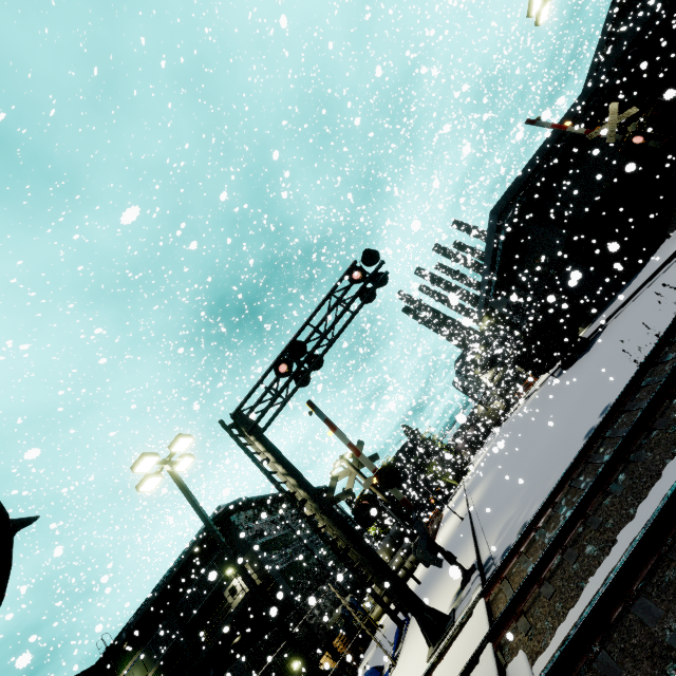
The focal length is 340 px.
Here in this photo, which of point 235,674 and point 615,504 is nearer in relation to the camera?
point 615,504

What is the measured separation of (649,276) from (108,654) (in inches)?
1807

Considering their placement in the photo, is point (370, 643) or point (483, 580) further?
point (370, 643)

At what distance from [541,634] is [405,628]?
37.3 feet

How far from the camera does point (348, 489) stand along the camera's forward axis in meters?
10.9

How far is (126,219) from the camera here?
6.79 feet

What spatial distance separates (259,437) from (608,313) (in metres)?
24.5

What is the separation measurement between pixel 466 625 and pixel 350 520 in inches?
1759

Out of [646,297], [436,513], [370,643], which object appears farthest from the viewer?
[436,513]

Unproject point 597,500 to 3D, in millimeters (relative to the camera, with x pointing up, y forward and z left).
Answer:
(-2768, 5770, -4426)

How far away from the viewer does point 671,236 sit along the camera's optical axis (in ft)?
64.4

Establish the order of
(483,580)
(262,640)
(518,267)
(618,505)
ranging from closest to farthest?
(618,505)
(483,580)
(262,640)
(518,267)

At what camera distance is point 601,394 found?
37.2 feet

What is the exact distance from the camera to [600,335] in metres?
21.9

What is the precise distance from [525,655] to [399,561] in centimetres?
2964

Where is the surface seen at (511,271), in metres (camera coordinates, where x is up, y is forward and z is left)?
(6.56, 33.59, -17.27)

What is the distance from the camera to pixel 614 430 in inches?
293

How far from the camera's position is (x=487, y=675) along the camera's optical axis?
4.90 meters

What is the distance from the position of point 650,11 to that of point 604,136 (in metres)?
29.1

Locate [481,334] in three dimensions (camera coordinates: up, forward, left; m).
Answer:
(0.85, 77.38, -32.76)

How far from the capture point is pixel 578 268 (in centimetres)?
2756

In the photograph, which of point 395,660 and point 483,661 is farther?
point 395,660

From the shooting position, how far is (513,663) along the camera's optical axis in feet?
16.4
